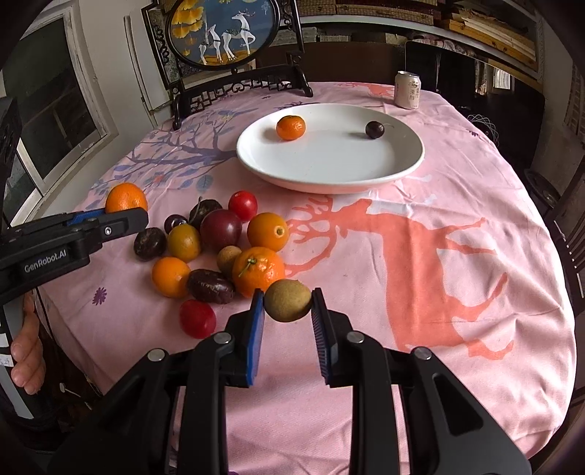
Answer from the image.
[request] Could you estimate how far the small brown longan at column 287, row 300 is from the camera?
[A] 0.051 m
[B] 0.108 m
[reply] [B]
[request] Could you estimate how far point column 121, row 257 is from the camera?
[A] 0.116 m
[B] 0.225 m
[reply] [B]
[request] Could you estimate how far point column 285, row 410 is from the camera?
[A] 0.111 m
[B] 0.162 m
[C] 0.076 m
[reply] [A]
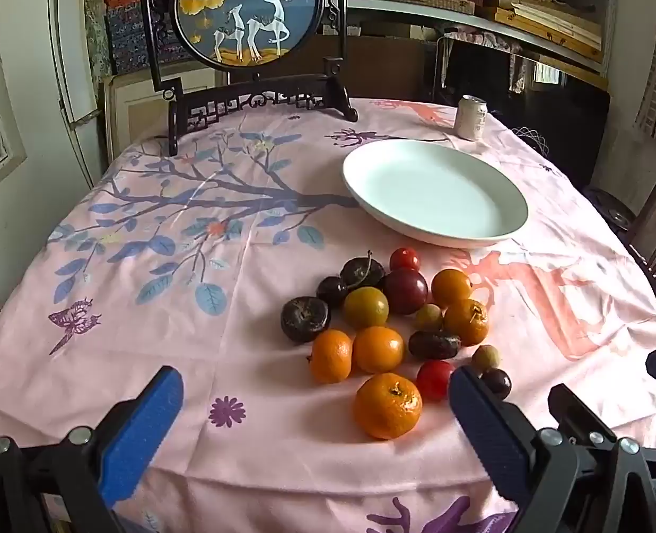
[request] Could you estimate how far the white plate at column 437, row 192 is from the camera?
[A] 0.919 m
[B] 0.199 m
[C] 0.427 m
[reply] [C]
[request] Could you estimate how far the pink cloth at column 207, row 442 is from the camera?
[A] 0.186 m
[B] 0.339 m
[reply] [A]
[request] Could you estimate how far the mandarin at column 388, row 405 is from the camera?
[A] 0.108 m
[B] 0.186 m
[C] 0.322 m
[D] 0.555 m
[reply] [B]
